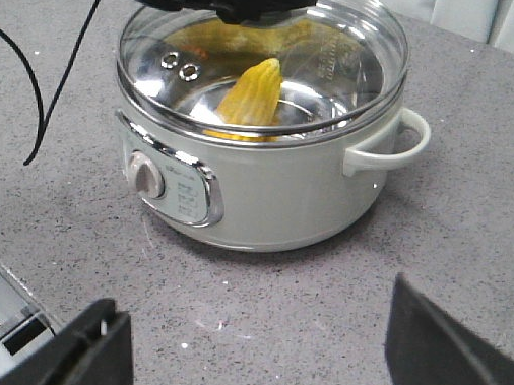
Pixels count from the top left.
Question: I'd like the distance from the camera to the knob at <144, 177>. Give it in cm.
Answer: 38.2 cm

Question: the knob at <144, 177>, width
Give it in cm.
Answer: 3.4 cm

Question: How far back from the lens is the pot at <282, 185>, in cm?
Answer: 35.7 cm

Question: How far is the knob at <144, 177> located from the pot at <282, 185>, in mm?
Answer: 107 mm

